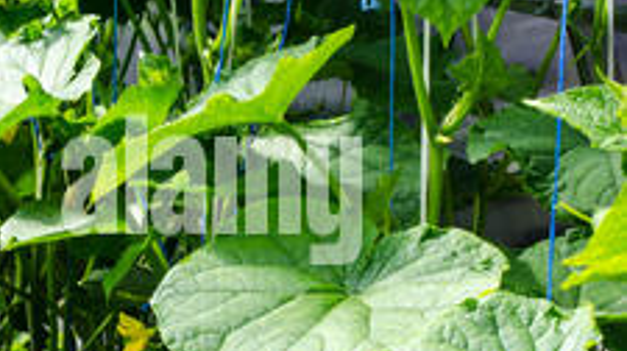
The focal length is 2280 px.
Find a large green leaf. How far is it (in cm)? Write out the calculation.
Position in the image: (307, 310)
Endpoints: (168, 346), (502, 260)
Size in the image = √((502 − 168)² + (346 − 260)²) = 345 px
Real size ≈ 18.0 cm
Depth = focal length × real size ÷ size in the image = 2280 × 18.0 ÷ 345 = 119.0 cm
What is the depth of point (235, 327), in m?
1.185
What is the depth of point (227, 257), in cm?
124.1
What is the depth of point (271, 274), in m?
1.229
